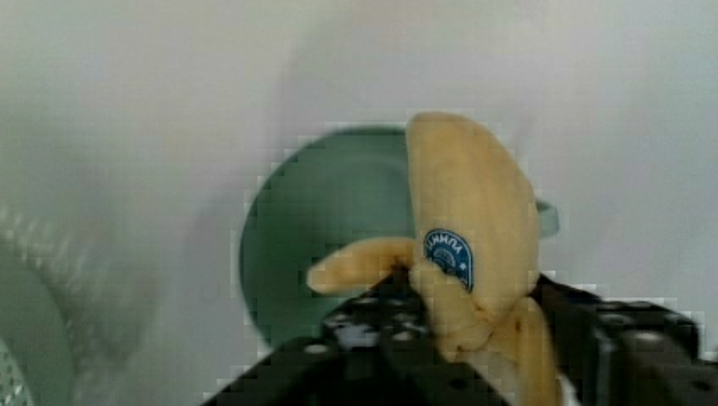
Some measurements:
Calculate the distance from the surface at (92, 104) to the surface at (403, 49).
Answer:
177mm.
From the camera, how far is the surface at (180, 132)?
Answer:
287mm.
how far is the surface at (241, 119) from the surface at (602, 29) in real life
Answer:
205mm.
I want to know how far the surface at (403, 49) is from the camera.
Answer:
293mm.
